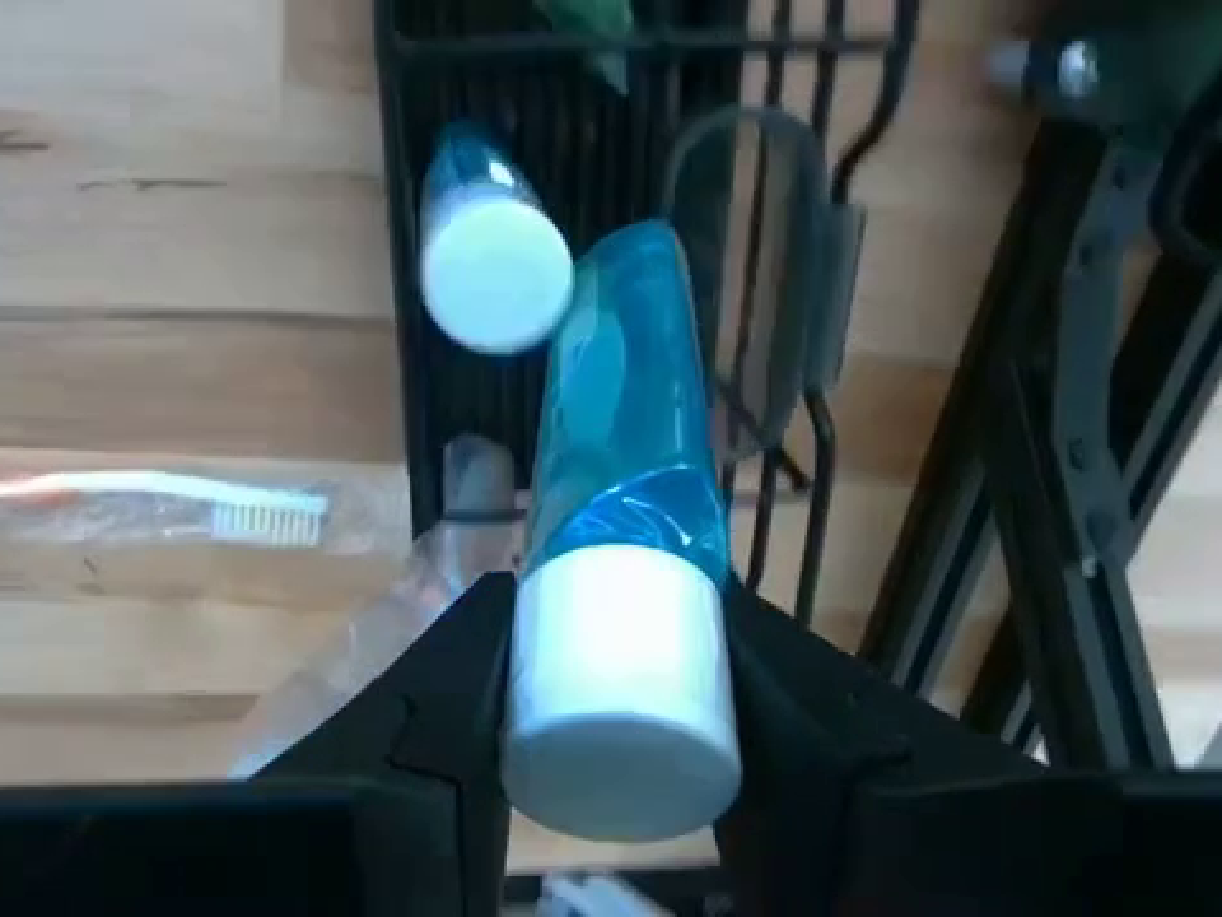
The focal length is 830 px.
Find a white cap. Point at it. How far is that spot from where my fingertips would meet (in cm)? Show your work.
Where the fingertips would meet: at (608, 596), depth ≈ 10.9 cm
White cap: at (622, 773), depth ≈ 7.6 cm
Forward = object depth − fingertip depth = 7.6 − 10.9 = -3.3 cm
Right of the fingertips ≈ -0.2 cm
Down from the fingertips ≈ 1.1 cm
Straight-line distance = √(forward² + right² + down²) = √((-3.3)² + (-0.2)² + 1.1²) = 3.5 cm
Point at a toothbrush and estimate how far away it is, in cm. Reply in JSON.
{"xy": [266, 518], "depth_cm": 24.3}
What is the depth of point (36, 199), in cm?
19.6
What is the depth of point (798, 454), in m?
0.26
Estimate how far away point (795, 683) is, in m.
0.07
